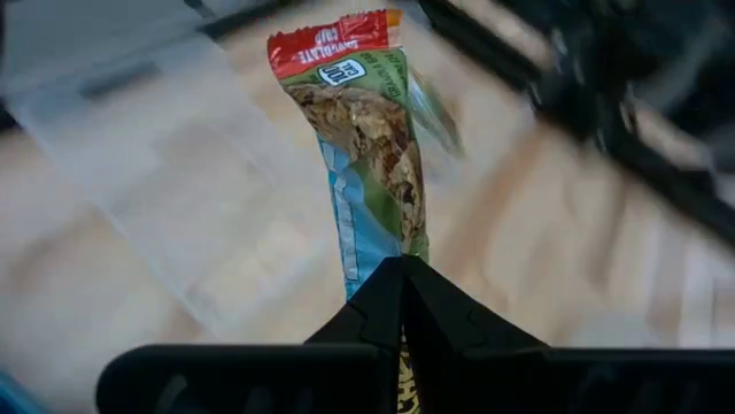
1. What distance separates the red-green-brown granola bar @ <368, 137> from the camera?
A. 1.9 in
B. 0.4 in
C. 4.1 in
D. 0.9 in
C
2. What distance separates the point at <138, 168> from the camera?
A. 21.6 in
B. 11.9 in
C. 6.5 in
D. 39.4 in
B
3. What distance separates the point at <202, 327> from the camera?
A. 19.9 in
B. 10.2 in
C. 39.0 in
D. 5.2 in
B
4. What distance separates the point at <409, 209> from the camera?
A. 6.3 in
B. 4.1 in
B
